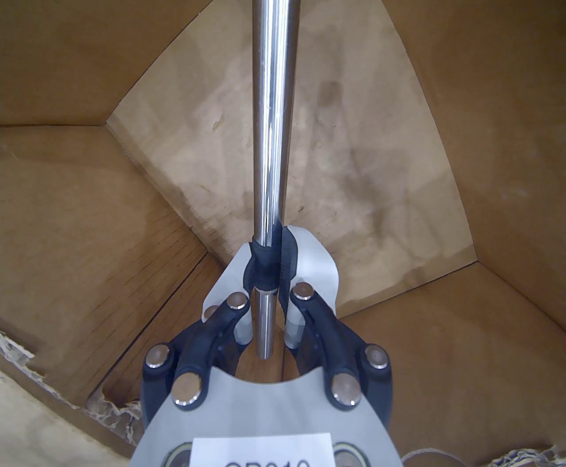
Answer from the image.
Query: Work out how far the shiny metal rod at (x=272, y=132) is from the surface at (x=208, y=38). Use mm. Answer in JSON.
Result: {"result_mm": 120}
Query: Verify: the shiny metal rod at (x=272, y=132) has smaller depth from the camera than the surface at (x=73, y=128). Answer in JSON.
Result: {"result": true}
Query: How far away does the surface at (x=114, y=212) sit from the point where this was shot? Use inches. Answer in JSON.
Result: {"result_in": 5.9}
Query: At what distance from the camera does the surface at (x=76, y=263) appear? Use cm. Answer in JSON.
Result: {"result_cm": 11.7}
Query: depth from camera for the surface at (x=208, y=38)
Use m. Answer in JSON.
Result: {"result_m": 0.140}
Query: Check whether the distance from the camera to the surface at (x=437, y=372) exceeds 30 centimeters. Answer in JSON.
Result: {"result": false}
